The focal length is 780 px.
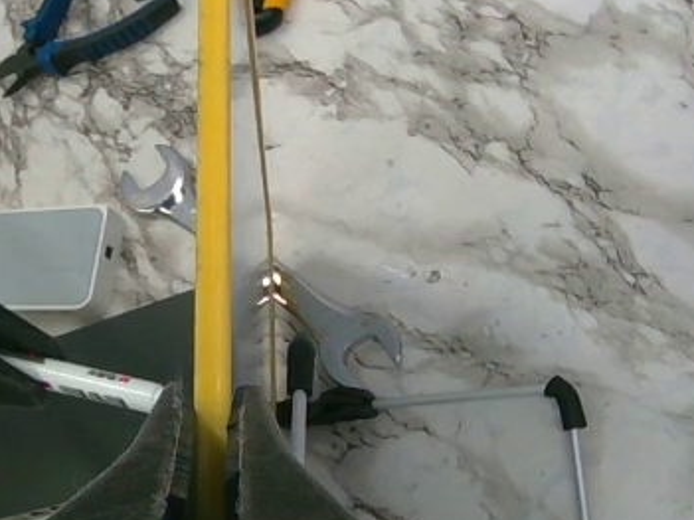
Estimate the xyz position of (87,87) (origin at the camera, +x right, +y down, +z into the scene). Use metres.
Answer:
(-0.186, -0.124, 0.546)

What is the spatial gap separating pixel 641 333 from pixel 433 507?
0.424ft

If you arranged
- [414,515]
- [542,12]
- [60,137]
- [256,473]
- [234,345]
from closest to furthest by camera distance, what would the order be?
[256,473]
[234,345]
[414,515]
[542,12]
[60,137]

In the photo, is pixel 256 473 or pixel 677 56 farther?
pixel 677 56

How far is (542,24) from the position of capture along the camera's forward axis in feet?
1.502

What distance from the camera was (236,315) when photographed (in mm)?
142

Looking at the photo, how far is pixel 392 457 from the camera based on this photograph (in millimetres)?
393

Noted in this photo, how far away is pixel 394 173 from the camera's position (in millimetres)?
452

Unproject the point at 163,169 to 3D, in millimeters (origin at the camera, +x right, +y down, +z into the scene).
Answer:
(-119, -59, 494)

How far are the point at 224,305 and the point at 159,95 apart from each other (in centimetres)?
42.2

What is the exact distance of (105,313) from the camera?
1.556ft

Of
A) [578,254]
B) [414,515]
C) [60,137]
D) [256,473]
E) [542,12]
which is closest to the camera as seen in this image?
[256,473]

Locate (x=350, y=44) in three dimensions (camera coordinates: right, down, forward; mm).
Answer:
(1, -133, 491)

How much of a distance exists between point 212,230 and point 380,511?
11.20 inches

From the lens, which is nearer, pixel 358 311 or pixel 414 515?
pixel 414 515

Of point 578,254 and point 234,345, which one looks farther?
point 578,254

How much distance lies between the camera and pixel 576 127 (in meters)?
0.431

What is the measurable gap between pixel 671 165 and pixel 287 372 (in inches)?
8.74

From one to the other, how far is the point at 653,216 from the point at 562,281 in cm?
5.4

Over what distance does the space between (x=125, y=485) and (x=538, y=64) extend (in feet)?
1.335

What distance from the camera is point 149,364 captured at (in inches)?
16.76

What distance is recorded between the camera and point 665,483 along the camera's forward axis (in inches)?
14.13

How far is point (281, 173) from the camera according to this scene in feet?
1.553
